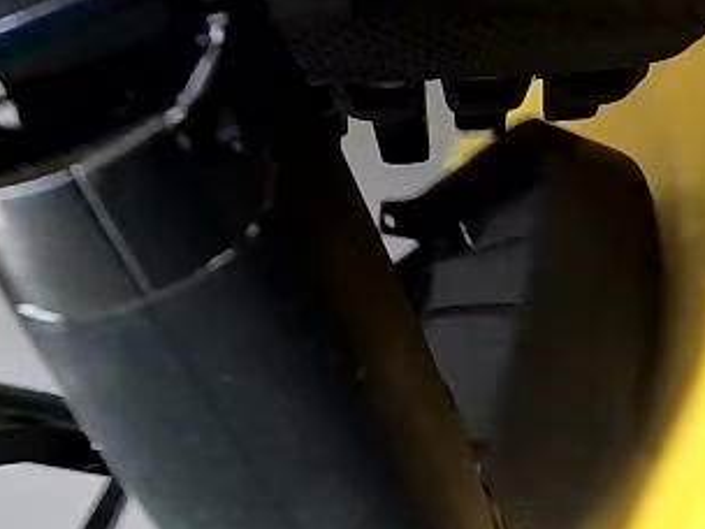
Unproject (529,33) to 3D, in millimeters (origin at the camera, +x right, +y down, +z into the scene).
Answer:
(16, -20, 62)

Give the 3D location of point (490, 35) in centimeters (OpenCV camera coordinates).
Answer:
(1.2, -2.0, 6.2)

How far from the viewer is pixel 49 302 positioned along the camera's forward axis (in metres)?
0.053

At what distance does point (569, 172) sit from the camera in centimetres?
18.7

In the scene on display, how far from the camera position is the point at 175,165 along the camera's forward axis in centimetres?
5.0

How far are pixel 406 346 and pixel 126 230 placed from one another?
26 millimetres

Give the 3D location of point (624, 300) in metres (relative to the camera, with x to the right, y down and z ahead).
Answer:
(0.071, 0.009, 0.176)

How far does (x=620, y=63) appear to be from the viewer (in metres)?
0.069

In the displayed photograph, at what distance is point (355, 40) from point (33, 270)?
32mm

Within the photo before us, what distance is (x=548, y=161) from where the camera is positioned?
0.190 meters

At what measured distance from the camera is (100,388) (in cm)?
5.6

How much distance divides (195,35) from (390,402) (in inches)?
1.25

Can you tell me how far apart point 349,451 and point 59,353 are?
0.024m

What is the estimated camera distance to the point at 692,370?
0.159 metres

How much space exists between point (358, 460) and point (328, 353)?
1.0cm

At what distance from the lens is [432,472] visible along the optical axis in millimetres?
63

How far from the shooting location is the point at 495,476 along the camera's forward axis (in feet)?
0.576

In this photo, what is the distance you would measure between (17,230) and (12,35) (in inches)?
0.51
